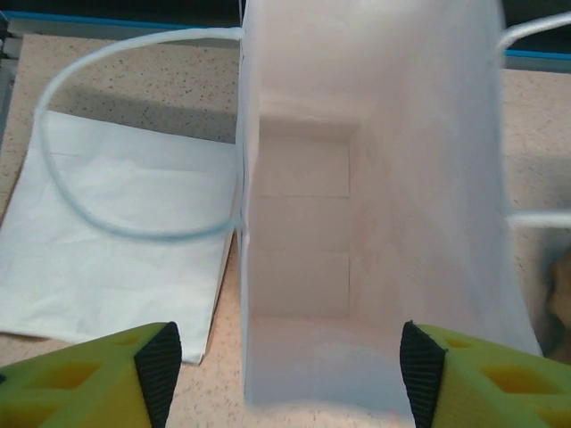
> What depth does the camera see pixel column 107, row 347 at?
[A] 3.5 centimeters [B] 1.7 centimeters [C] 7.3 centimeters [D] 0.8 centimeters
[C]
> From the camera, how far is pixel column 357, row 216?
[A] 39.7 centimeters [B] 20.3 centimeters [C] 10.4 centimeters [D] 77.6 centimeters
[A]
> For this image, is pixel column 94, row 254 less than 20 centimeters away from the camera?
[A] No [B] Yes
[A]
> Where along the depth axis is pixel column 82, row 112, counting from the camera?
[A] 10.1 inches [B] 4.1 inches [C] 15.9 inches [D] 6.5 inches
[C]
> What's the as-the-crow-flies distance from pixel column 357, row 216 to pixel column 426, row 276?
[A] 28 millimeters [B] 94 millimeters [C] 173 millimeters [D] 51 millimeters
[C]
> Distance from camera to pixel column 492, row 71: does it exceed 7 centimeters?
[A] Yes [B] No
[A]
